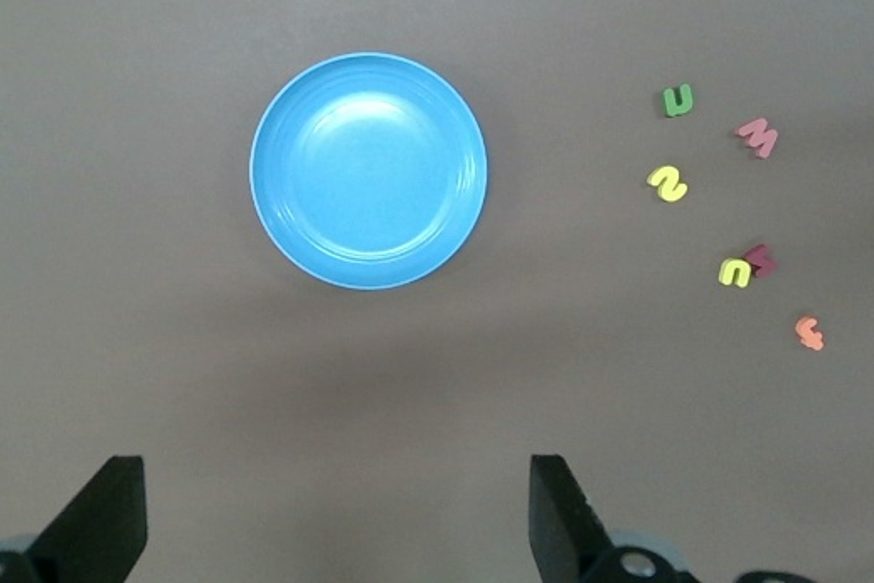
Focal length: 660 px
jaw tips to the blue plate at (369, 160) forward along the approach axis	0.404 metres
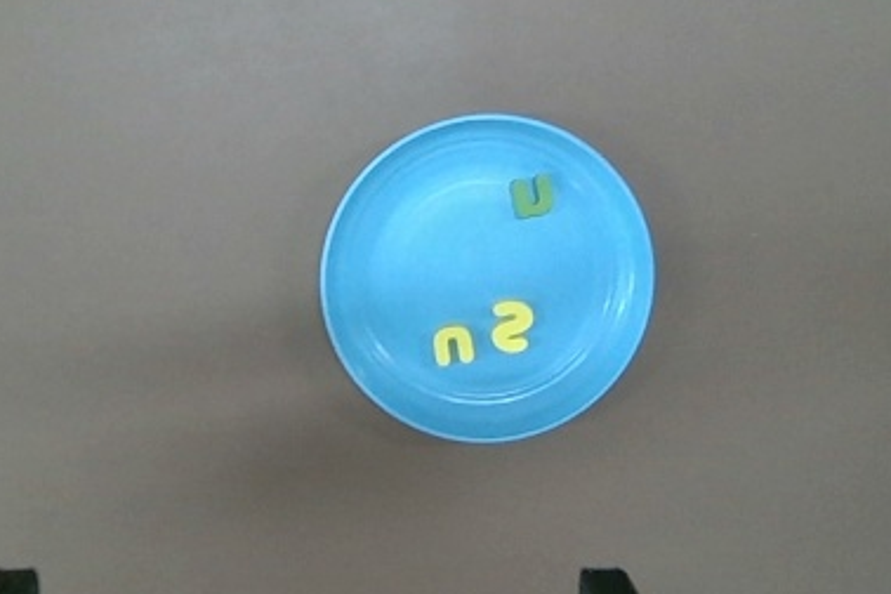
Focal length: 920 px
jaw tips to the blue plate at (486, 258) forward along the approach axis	0.397 metres
